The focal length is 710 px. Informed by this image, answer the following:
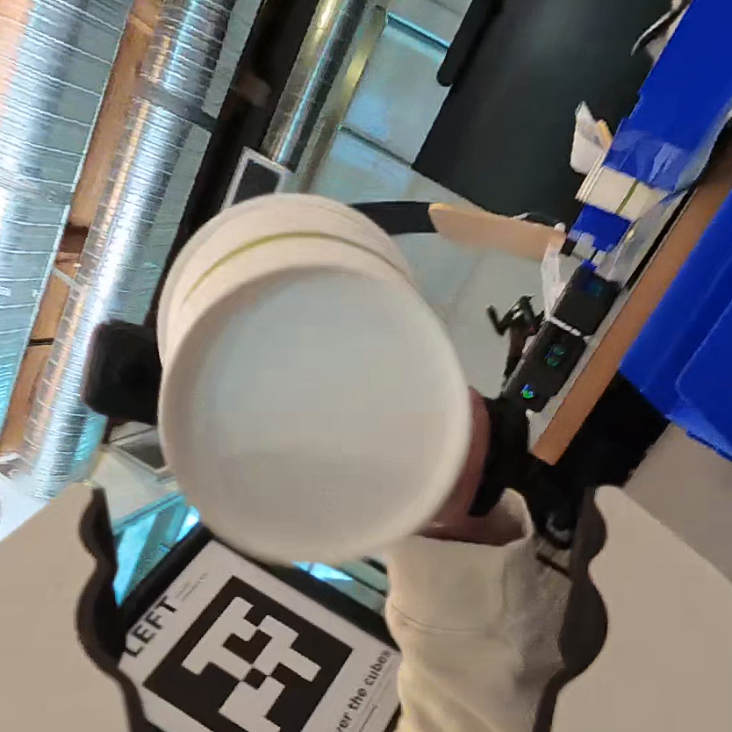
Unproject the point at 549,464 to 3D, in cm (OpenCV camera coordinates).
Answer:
(23.1, 13.3, 89.1)

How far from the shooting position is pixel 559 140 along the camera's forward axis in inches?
157.48

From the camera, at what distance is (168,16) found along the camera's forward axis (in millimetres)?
3478

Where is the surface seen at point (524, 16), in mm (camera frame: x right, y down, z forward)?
(774, -1633, 4040)

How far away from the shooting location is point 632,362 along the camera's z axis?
21.45 inches

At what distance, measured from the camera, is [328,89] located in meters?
4.911

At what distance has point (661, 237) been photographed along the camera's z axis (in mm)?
797

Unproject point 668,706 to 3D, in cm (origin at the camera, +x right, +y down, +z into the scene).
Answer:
(3.4, 3.8, 7.3)

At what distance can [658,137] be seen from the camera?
902mm

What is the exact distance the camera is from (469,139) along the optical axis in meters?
4.131

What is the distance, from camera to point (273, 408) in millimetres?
144

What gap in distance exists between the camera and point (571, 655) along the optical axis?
3.77 inches
